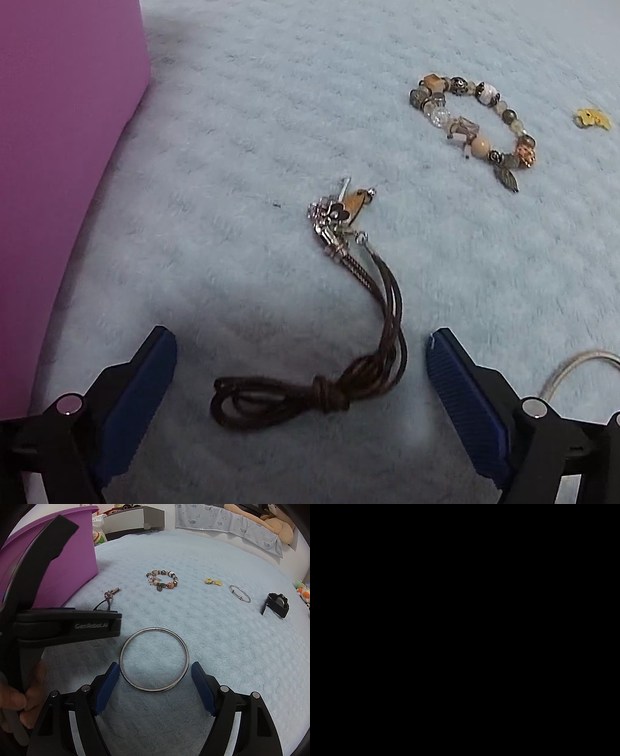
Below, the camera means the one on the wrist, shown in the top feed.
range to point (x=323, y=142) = 0.149 metres.
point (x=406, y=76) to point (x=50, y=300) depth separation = 0.078 metres.
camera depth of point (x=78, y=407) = 0.064 metres.
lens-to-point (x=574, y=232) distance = 0.134 metres.
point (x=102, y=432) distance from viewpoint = 0.061 metres.
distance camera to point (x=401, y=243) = 0.128 metres.
